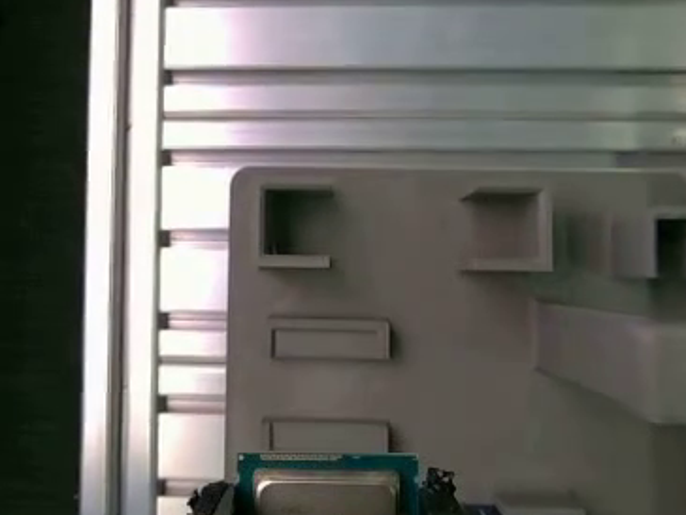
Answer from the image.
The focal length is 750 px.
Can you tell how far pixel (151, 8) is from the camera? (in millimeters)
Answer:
Close to 360 mm.
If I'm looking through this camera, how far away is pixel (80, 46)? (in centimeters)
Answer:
Estimated at 120.9 cm.
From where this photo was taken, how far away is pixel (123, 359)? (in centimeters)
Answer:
About 36.5 cm.
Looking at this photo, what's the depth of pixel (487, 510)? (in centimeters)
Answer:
Roughly 34.8 cm from the viewpoint.
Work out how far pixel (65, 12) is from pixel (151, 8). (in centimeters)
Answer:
About 97.2 cm.
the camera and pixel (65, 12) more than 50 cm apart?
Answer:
yes
